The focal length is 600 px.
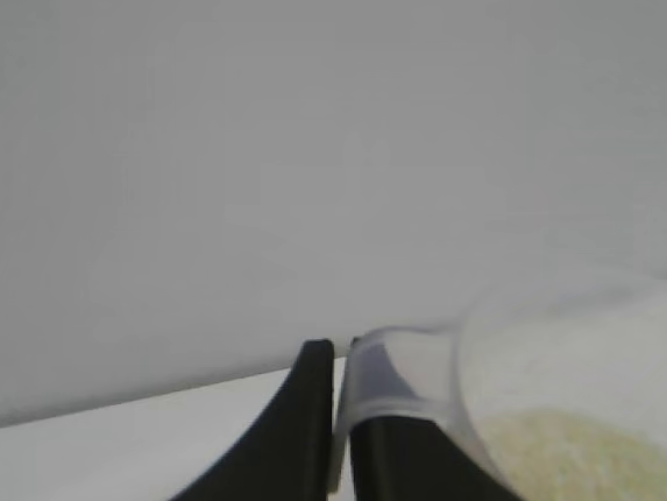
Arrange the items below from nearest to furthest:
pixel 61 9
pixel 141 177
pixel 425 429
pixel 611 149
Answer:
pixel 425 429 → pixel 61 9 → pixel 141 177 → pixel 611 149

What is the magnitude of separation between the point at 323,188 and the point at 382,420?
0.784 ft

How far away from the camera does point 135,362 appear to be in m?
0.36

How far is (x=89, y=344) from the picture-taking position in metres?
0.35

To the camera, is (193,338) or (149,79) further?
(193,338)

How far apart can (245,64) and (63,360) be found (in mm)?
201

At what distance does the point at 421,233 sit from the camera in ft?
1.16

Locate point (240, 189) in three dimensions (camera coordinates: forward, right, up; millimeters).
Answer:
(310, -48, 31)

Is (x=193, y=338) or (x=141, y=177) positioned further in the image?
(x=193, y=338)

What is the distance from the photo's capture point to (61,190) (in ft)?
0.96

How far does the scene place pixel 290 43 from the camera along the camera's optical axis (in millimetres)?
274

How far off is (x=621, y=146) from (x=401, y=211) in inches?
5.24

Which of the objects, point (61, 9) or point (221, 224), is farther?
point (221, 224)

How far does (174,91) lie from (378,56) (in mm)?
97

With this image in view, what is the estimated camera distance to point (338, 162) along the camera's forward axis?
1.028ft

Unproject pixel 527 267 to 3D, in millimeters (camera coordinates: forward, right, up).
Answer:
(383, 124, -11)

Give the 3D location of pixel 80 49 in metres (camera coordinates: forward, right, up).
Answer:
(0.259, -0.107, 0.086)

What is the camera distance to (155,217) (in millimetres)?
310

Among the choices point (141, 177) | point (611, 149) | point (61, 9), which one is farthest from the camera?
point (611, 149)

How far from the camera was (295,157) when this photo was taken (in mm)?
306

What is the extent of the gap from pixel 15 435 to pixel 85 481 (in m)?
0.06

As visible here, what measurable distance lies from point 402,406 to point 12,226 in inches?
10.49

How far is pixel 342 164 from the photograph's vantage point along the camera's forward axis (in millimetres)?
315
